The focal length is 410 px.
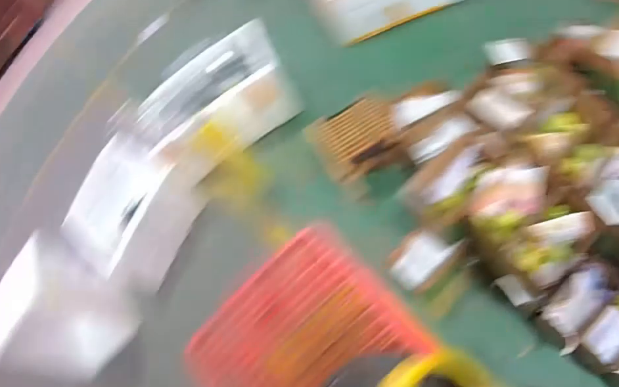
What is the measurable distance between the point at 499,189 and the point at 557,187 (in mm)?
150

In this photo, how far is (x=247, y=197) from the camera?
64.09 inches

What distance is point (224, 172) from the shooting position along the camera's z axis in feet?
5.490

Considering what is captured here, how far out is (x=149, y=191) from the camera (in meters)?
1.514

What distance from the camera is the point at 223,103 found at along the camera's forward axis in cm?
158.6

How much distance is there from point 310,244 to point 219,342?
0.271 metres

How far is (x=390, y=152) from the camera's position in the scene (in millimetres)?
1340

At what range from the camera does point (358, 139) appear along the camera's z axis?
1.345m

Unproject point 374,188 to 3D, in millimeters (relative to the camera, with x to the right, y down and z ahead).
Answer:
(224, -17, 1396)

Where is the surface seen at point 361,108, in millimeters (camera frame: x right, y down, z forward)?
(172, -301, 1405)

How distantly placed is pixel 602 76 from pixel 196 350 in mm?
1206

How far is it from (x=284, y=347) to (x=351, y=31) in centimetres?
160.0

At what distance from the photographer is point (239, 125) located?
5.435 feet

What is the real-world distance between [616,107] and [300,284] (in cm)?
92.8

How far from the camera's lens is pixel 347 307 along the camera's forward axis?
67.7 cm

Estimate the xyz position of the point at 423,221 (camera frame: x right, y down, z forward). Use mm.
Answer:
(307, 74, 1063)

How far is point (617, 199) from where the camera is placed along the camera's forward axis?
2.522ft
